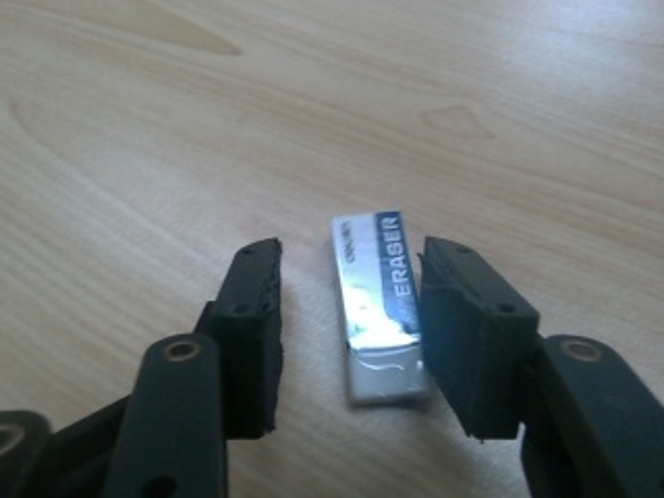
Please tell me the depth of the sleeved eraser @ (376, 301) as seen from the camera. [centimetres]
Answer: Depth: 9.3cm.
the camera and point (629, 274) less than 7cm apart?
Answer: nope
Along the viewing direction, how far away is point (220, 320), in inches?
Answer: 2.8in or so.
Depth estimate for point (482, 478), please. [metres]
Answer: Estimated at 0.097m.
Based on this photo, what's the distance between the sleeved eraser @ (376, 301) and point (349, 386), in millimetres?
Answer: It comes to 25mm.
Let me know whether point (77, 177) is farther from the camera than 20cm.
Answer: nope
